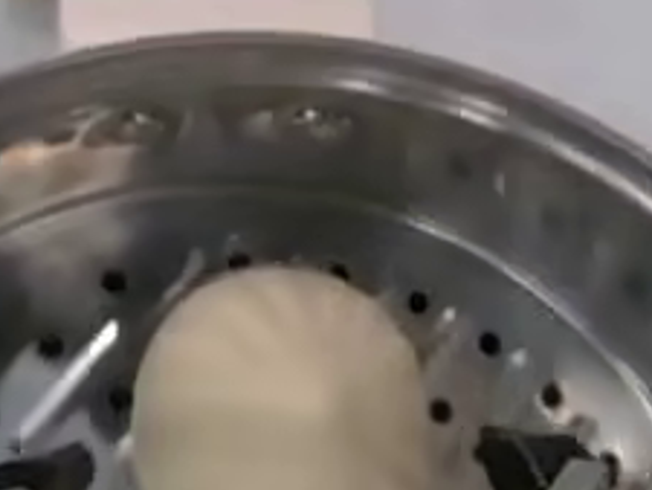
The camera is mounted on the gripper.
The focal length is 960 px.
How far is the point at [99, 82] from where the picture was taken?
Options: 16.0 in | 8.0 in
8.0 in
Work out how far the point at [265, 236] is from the camera's viewpoint.
Options: 30.0 in | 17.8 in | 6.3 in | 10.6 in
10.6 in
How far do you reckon the point at [595, 337] is from the cream-white baozi at [279, 404]?
Options: 1.2 in | 2.7 in | 4.1 in | 1.8 in
4.1 in
Next: the cream-white baozi at [279, 404] or the point at [595, 337], which is closer to the camera?
Options: the cream-white baozi at [279, 404] | the point at [595, 337]
the cream-white baozi at [279, 404]
distance from the point at [265, 236] to the point at [383, 488]?
Options: 3.3 in | 5.2 in
3.3 in
Can you tell me which is farther away, the point at [383, 488] or the point at [50, 44]?
Options: the point at [383, 488] | the point at [50, 44]
the point at [50, 44]
